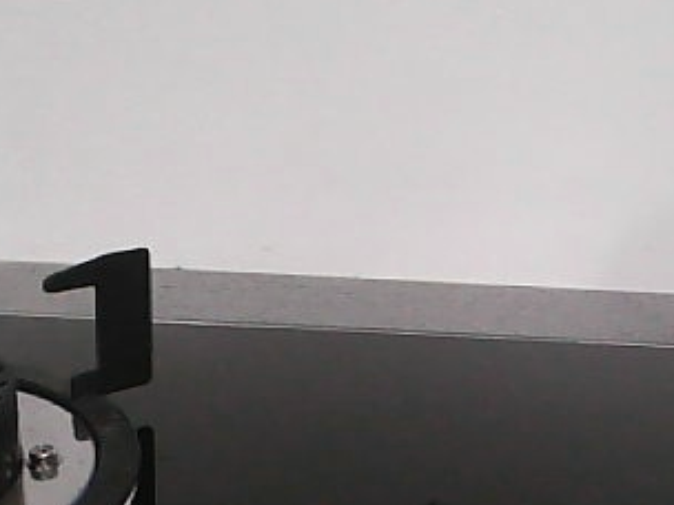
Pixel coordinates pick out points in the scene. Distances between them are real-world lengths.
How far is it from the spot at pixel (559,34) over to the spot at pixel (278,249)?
18.0 cm
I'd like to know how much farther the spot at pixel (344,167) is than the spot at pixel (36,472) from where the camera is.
22.3 cm
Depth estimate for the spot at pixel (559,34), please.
53.8 cm
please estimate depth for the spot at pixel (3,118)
56.2 cm
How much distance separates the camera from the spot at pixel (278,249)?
57.5 cm
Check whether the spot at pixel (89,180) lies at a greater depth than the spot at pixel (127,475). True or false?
true
